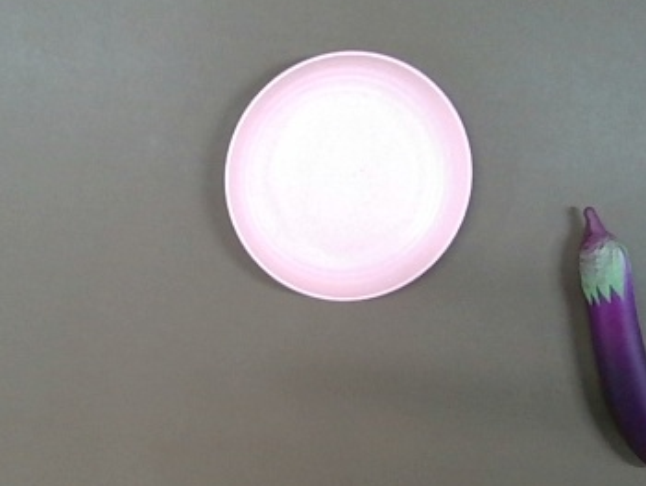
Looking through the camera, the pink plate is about 0.59 m away.
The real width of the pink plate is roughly 0.20 m.
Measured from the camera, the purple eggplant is 0.60 m away.
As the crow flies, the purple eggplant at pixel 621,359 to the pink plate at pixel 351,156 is 0.28 m.
